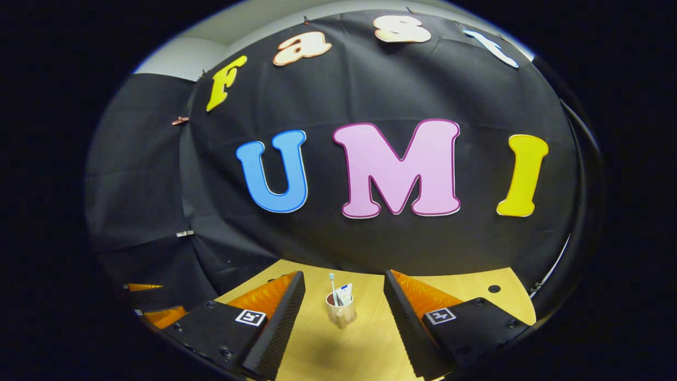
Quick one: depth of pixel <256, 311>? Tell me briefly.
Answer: The estimated depth of pixel <256, 311> from the camera is 7.1cm.
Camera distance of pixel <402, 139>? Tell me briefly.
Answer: Along the camera's viewing axis, pixel <402, 139> is 43.9cm out.
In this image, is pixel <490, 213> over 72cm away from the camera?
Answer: No
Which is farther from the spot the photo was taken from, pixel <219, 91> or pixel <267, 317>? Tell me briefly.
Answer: Of pixel <219, 91> and pixel <267, 317>, the more distant from the viewpoint is pixel <219, 91>.
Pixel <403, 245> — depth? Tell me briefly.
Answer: From where the picture was taken, pixel <403, 245> is about 53.8cm away.
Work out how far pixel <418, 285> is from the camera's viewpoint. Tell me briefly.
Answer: Along the camera's viewing axis, pixel <418, 285> is 10.2cm out.
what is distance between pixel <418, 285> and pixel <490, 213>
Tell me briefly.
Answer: Between pixel <418, 285> and pixel <490, 213>, the distance is 51.4cm.
